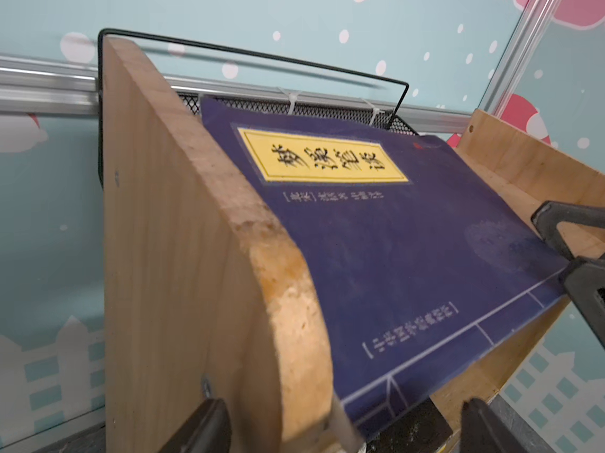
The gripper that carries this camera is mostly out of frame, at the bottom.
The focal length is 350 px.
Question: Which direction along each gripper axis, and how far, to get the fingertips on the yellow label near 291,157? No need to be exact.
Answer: left: 1 inch, up: 1 inch, forward: 4 inches

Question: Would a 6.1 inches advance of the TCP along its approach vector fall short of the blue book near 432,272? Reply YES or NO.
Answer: NO

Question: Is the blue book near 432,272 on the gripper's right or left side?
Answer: right

